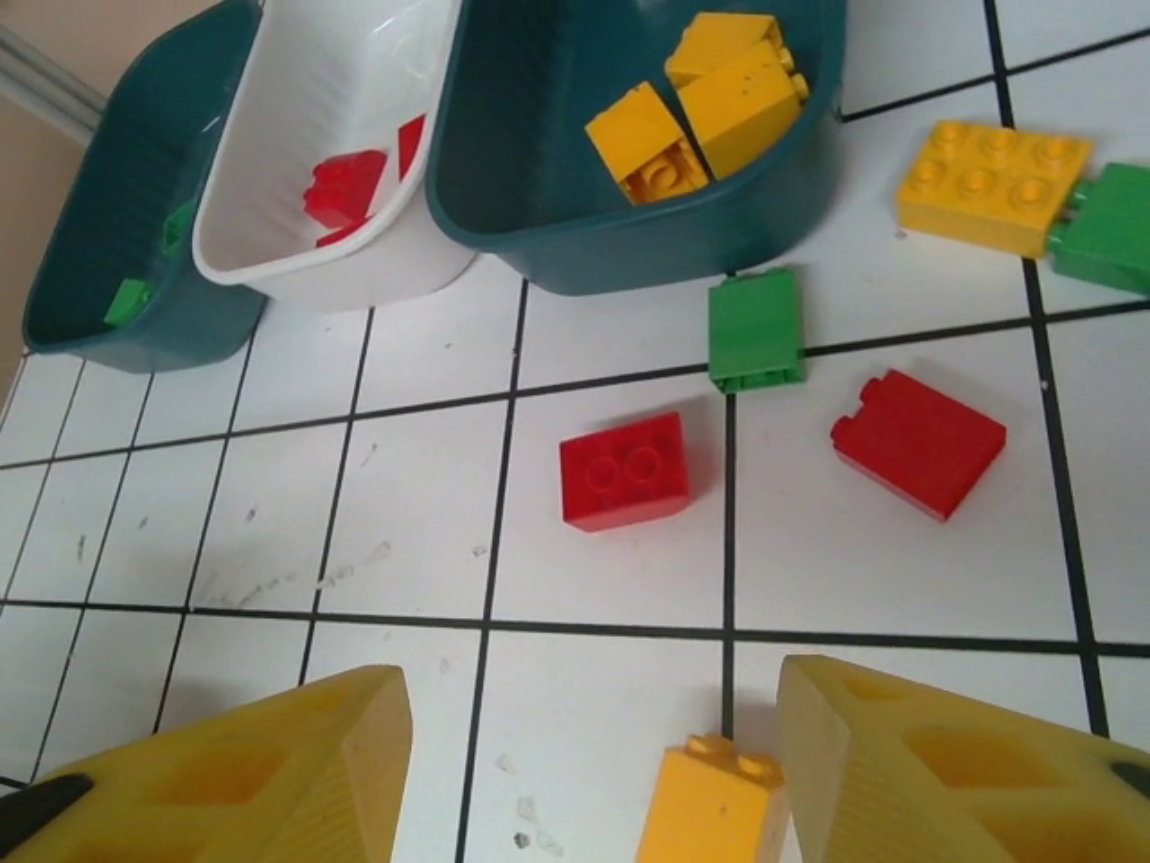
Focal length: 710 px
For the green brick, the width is 3.3 cm.
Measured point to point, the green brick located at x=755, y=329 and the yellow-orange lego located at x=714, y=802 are 15.3 cm apart.
